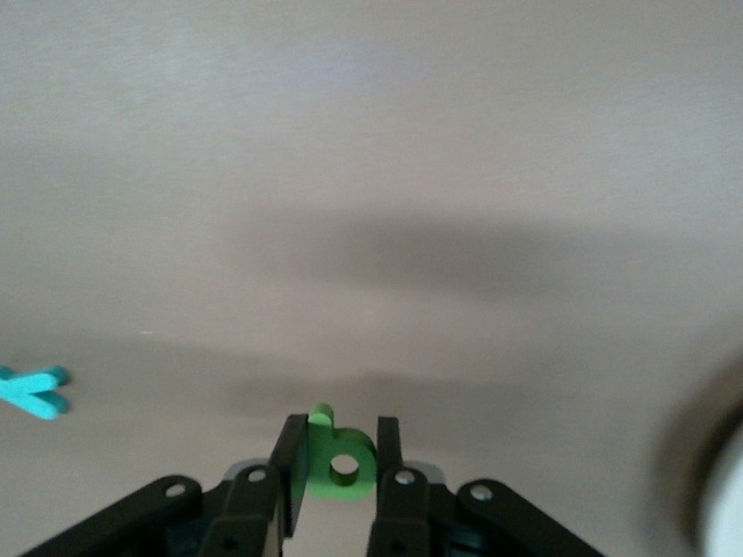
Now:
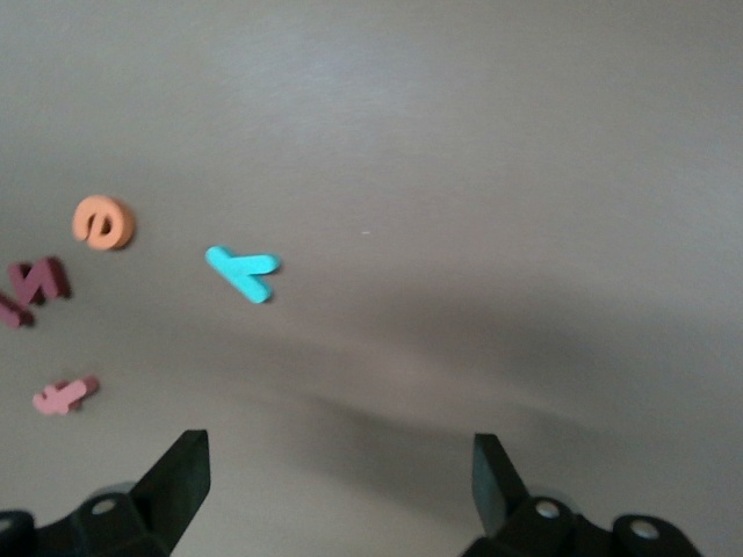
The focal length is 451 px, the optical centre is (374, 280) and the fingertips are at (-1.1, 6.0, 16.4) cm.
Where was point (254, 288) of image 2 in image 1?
[41, 406]
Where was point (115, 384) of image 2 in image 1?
out of view
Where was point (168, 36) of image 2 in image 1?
out of view
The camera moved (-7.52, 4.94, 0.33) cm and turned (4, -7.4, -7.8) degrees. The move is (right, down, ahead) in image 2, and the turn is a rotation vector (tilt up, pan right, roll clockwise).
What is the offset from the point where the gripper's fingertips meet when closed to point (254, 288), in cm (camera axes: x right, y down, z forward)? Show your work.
Match in image 1: (41, 406)
Lens distortion: small
Corrected for the turn = (41, 406) rotated by (-4, 7.4, 7.8) degrees = (104, 389)
Parallax in x = 104 - 254 = -150 px
Pixels from centre = 104 - 374 = -270 px
Depth = (focal length * move right - pixels from centre * move ahead) / parallax = (451 * (-7.52) - (-270) * 0.33) / (-150) = (-3391.52 - (-89.1)) / (-150) = -3302.42 / (-150) = 22.0 cm
Right of the camera = (x - centre x) * depth / focal length = (254 - 374) * 22.0 / 451 = -5.9 cm
Down from the camera = (y - centre y) * depth / focal length = (288 - 280) * 22.0 / 451 = 0.4 cm
Offset = (right, down, depth) - fingertips = (-5.9, 0.4, 22.0) - (-1.1, 6.0, 16.4) = (-4.8, -5.6, 5.6) cm
If I closed now, would that point be between the fingertips? no
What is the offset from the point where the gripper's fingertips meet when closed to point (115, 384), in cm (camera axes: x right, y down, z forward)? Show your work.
Match in image 1: out of view, so can't triangulate
Estimated depth ~ 23.9 cm
Right of the camera ~ -13.9 cm
Down from the camera ~ 5.6 cm
Offset = (right, down, depth) - fingertips = (-13.9, 5.6, 23.9) - (-1.1, 6.0, 16.4) = (-12.8, -0.4, 7.5) cm
If I closed now, would that point be between the fingertips? no
